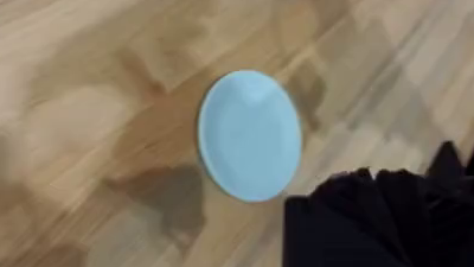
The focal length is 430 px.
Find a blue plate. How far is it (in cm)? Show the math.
Location: (249, 135)
Edges: (249, 70), (249, 202)
Apparent span = 202 - 70 = 132 px
True span ≈ 11.6 cm
Depth = focal length * true span / apparent span = 430 * 11.6 / 132 = 37.8 cm
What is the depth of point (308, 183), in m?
0.428
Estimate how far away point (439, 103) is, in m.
0.629
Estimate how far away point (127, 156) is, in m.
0.306
